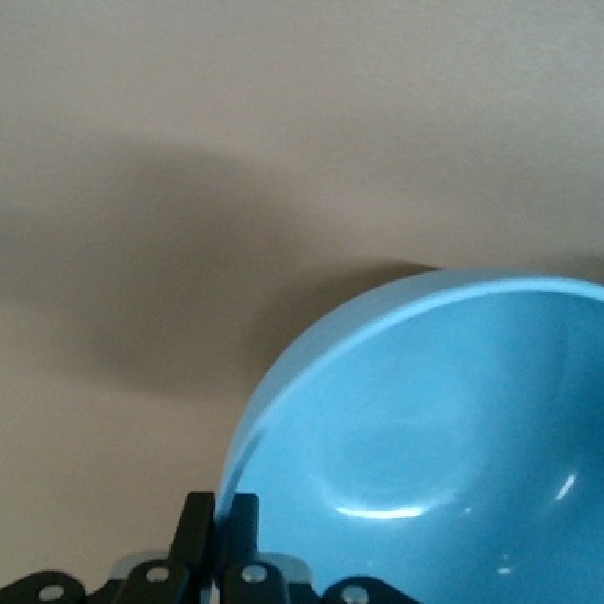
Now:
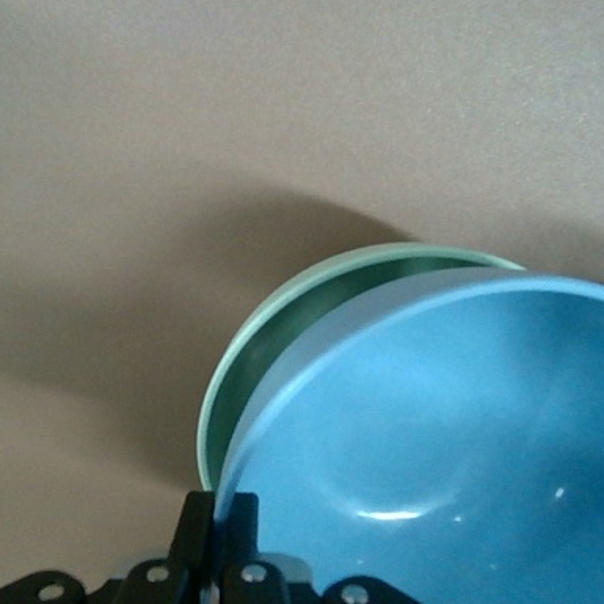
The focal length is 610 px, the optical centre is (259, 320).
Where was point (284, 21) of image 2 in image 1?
[357, 147]
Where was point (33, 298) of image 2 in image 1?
[197, 344]
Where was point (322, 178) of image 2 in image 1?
[391, 244]
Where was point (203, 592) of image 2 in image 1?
on the gripper
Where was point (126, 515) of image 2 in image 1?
hidden
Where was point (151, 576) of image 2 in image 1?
on the gripper
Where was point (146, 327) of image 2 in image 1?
[275, 355]
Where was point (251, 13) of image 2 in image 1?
[335, 145]
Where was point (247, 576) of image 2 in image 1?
on the gripper
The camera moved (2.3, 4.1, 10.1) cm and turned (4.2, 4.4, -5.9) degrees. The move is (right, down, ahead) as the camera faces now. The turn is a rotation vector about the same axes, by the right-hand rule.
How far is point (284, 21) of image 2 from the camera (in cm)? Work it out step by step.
Same point in image 1: (357, 147)
Lens distortion: small
With the camera's turn undone = (357, 147) rotated by (-4.2, -4.4, 5.9) degrees = (323, 204)
Shift in y = 204 − 21 = 183 px
Pixels from centre = 204 − 320 = -116 px
Depth = (focal length × move down − pixels from centre × move ahead) ÷ shift = (610 × 4.1 − (-116) × 10.1) ÷ 183 = (2501 − (-1171.6)) ÷ 183 = 3672.6 ÷ 183 = 20.1 cm
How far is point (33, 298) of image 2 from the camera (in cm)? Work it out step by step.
Same point in image 1: (197, 344)
Lens distortion: small
With the camera's turn undone = (197, 344) rotated by (-4.2, -4.4, 5.9) degrees = (144, 380)
Shift in x = 144 − 33 = 111 px
Pixels from centre = 144 − 259 = -115 px
Depth = (focal length × move right − pixels from centre × move ahead) ÷ shift = (610 × 2.3 − (-115) × 10.1) ÷ 111 = (1403 − (-1161.5)) ÷ 111 = 2564.5 ÷ 111 = 23.1 cm
